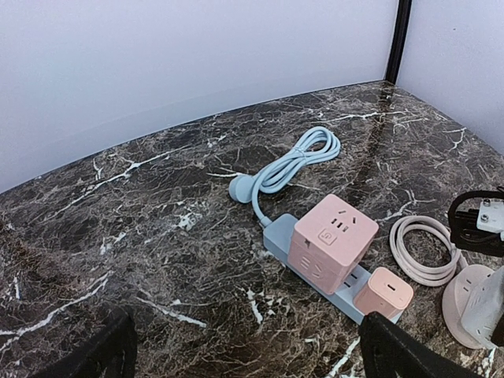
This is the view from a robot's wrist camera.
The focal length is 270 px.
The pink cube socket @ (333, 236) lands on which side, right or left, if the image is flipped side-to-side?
left
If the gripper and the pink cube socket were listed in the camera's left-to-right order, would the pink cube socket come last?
yes
